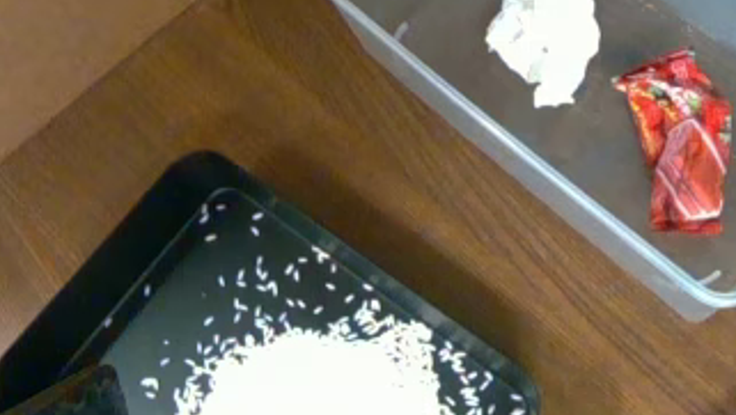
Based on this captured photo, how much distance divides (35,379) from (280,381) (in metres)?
0.14

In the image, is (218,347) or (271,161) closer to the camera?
(218,347)

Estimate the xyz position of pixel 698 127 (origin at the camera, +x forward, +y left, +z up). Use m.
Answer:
(0.402, -0.190, 0.045)

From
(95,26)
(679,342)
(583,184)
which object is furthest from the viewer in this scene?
(95,26)

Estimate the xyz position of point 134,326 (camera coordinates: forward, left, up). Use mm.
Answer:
(491, 138, -71)

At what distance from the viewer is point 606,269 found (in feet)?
1.40

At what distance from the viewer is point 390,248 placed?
1.539 feet

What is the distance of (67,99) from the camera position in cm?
56.9

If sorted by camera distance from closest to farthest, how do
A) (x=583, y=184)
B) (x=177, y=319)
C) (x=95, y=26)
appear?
(x=583, y=184)
(x=177, y=319)
(x=95, y=26)

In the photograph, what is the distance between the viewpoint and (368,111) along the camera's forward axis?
0.51 m

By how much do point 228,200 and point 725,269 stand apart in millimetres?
311

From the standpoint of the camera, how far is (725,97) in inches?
17.37

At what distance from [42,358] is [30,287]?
0.07 metres

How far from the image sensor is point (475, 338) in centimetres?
41.0

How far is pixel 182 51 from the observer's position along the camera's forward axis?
569 mm

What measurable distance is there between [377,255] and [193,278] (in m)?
0.12

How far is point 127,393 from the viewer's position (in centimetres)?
47.6

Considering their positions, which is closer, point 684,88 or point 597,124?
point 684,88

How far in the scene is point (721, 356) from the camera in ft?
1.29

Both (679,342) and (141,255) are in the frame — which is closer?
(679,342)

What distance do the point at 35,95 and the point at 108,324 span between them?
174 millimetres

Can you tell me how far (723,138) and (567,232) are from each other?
0.352ft

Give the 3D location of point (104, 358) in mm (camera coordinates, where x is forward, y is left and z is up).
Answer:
(488, 154, -89)
